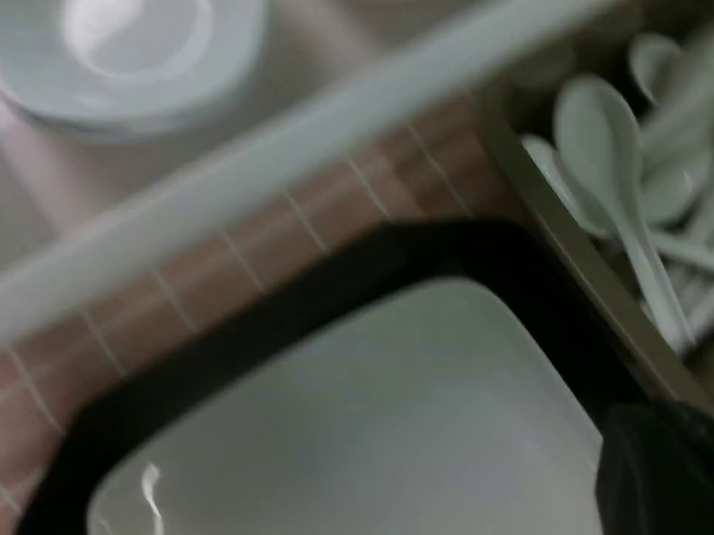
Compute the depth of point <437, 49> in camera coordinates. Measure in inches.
8.7
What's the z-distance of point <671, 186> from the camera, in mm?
330
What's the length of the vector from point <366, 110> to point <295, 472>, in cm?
18.9
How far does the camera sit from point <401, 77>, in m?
0.220
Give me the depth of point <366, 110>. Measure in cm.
22.1
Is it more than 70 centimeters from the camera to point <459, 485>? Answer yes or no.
No
